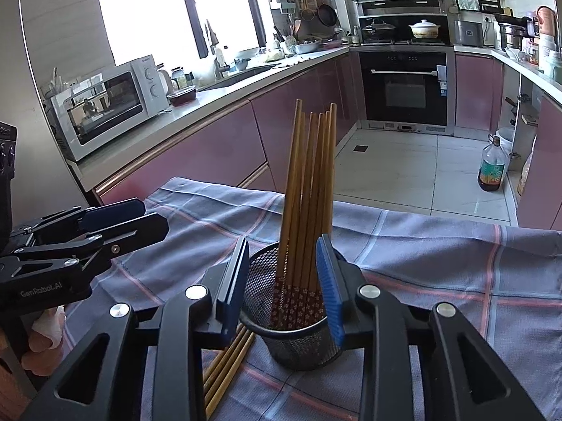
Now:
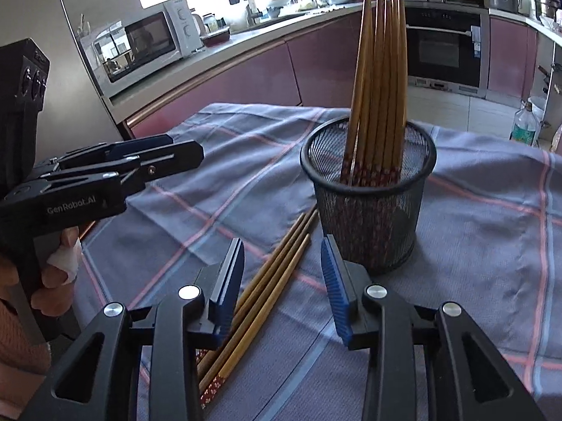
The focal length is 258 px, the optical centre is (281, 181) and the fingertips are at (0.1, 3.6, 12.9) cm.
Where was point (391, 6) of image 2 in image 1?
[324, 115]
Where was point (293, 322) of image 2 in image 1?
[241, 406]
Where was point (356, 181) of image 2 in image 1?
[286, 302]
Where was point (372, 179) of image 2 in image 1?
[299, 300]
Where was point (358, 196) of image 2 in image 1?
[281, 337]
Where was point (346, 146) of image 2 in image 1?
[277, 271]
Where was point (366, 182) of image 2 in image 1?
[294, 302]
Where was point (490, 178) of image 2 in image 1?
[433, 268]
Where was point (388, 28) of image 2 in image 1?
[320, 137]
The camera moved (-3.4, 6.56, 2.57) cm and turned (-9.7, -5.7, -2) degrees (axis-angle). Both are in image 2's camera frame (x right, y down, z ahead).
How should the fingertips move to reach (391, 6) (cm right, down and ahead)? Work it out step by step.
Same point in image 1: (324, 115)
Lens distortion: too large to triangulate
Estimated depth: about 15.5 cm
Right of the camera: about 8.7 cm
Down from the camera: about -13.8 cm
Offset = (right, down, depth) - fingertips = (8.7, -13.8, 15.5) - (0.1, 3.6, 12.9) = (8.6, -17.4, 2.6) cm
Between the fingers? no
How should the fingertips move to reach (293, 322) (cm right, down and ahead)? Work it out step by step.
Same point in image 1: (241, 406)
Lens distortion: too large to triangulate
Estimated depth: about 17.5 cm
Right of the camera: about 0.9 cm
Down from the camera: about 10.7 cm
Offset = (right, down, depth) - fingertips = (0.9, 10.7, 17.5) - (0.1, 3.6, 12.9) = (0.8, 7.1, 4.6) cm
Between the fingers? no
